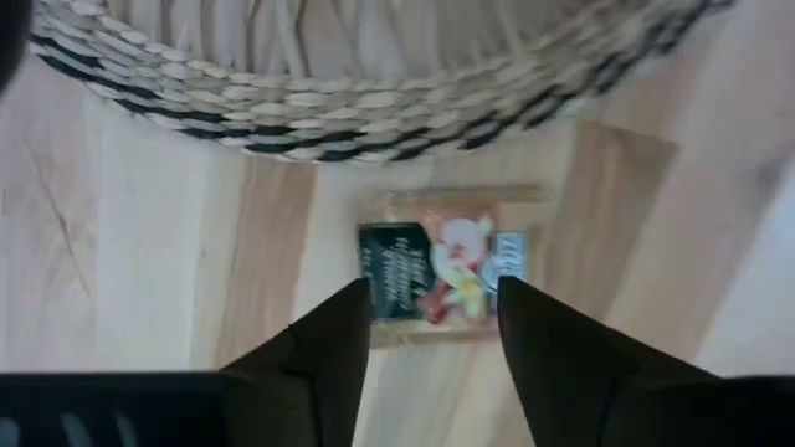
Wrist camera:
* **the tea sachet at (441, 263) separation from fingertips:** 2.0in
